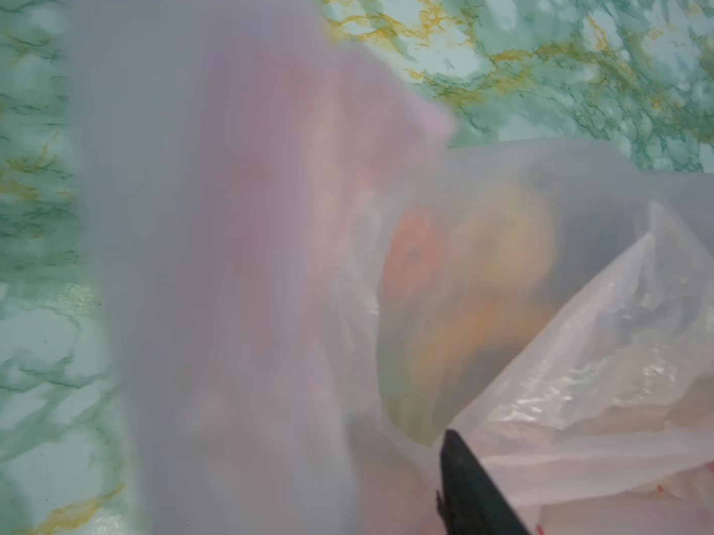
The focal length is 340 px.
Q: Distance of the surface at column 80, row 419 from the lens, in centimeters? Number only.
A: 16.4
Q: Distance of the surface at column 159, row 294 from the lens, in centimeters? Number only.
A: 17.6
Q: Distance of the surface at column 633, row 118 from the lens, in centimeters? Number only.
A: 30.9
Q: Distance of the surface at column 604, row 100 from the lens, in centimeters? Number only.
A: 29.5
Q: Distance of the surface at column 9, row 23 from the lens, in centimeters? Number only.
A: 15.6
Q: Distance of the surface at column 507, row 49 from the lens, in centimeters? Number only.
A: 25.8
